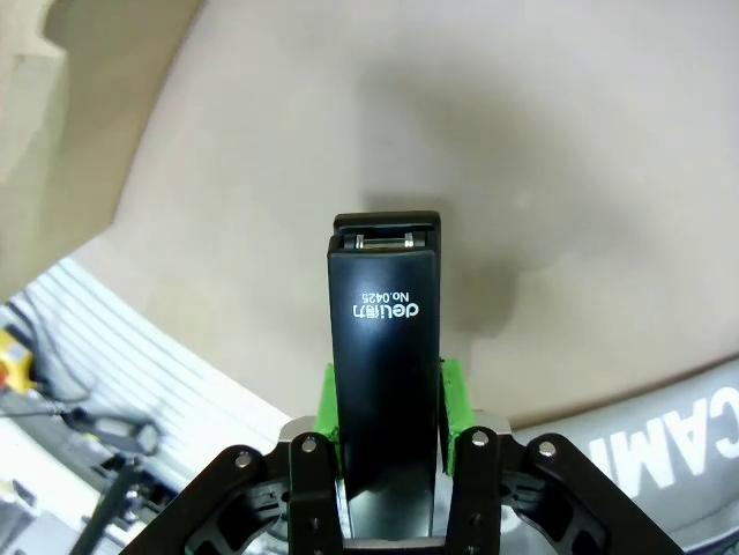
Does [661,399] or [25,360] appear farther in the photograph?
[25,360]

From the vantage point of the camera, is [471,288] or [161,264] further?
[161,264]

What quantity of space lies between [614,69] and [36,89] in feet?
0.61

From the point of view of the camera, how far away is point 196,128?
15.6cm

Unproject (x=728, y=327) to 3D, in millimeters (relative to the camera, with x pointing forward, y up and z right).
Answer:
(152, -20, 178)

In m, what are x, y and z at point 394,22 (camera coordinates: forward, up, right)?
(0.125, 0.091, 0.009)

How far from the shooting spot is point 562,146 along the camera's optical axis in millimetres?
135

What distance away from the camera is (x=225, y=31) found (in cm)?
13.4

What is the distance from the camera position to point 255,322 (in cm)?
19.9

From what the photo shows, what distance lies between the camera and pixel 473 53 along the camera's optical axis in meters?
0.13

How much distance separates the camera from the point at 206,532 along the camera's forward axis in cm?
8.0

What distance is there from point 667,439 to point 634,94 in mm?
157

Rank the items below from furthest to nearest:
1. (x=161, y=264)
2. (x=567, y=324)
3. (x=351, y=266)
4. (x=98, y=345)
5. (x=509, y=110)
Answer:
1. (x=98, y=345)
2. (x=161, y=264)
3. (x=567, y=324)
4. (x=509, y=110)
5. (x=351, y=266)

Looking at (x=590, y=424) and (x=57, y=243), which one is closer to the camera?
(x=57, y=243)

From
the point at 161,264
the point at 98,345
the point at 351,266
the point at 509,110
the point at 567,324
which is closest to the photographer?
the point at 351,266

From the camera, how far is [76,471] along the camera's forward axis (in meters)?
0.51

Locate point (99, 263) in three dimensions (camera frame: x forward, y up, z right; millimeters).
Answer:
(200, 13, -149)

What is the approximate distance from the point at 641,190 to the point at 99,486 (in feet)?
2.42

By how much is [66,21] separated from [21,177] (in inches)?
2.07

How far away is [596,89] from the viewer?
0.402 feet

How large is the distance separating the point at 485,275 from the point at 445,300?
0.02 metres

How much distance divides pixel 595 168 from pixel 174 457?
61.2 centimetres

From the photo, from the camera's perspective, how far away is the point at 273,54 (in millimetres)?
137
